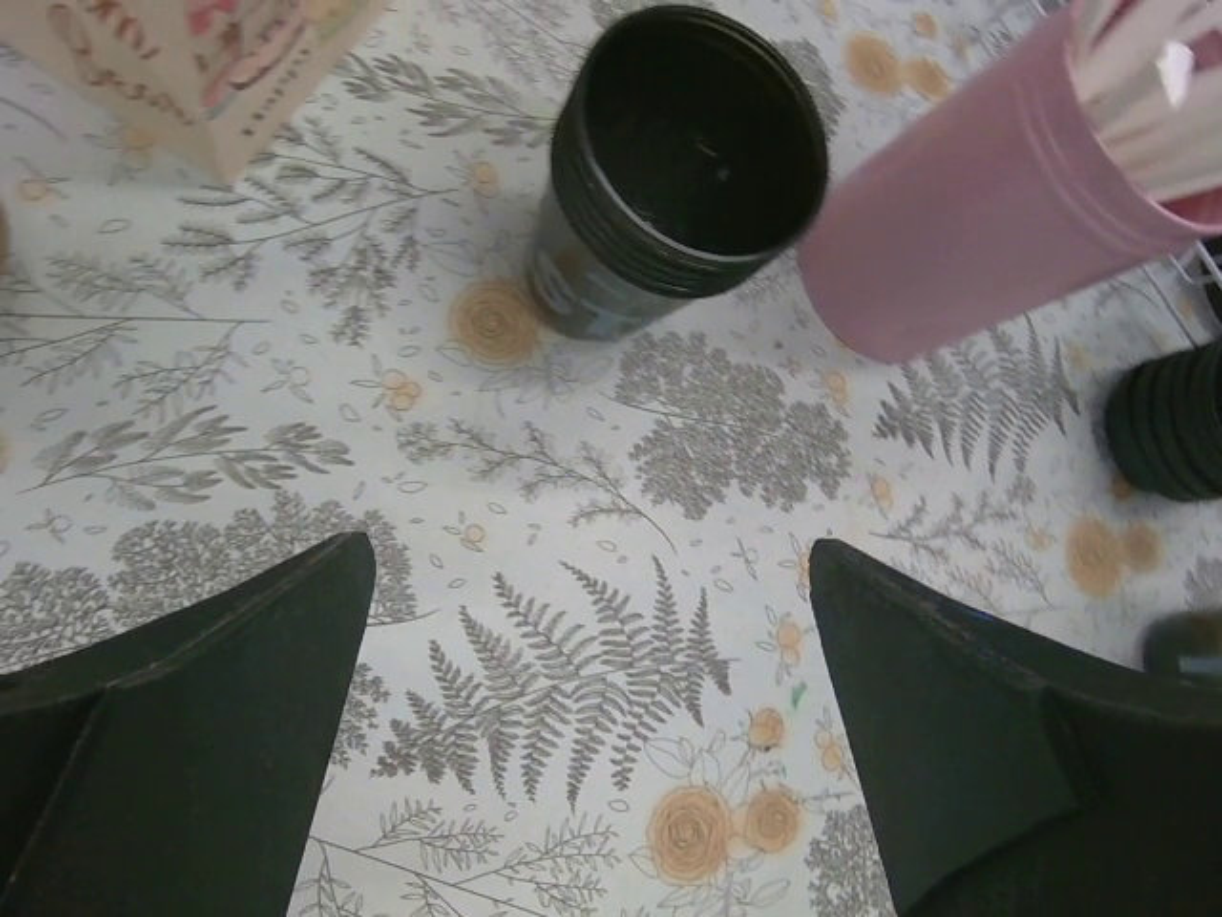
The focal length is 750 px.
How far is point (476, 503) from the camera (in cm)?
31.6
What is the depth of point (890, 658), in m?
0.11
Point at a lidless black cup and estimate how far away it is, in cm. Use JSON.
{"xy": [690, 144], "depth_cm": 29.3}
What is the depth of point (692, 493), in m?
0.35
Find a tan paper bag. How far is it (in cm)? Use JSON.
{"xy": [210, 75], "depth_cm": 24.1}
